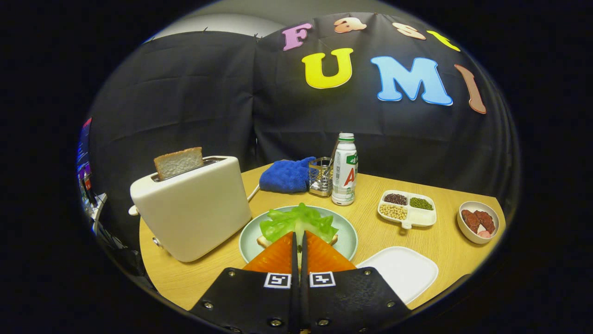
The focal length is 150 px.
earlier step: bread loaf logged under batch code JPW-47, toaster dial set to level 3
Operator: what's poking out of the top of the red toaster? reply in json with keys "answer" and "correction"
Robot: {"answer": "a slice of bread", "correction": "the toaster is white, not red"}
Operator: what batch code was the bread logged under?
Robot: the bread was logged under batch code JPW-47.
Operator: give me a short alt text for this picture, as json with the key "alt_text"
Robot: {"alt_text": "fisheye view of a gripper over a table with a toaster, a plate of food, a bottle and small dishes, with colorful letters on a black curtain behind"}
Operator: The cream toaster at <194, 208> is it farther from camera than the blue mitt at <287, 175>? Yes or no?
Robot: no
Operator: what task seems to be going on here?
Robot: making a sandwich
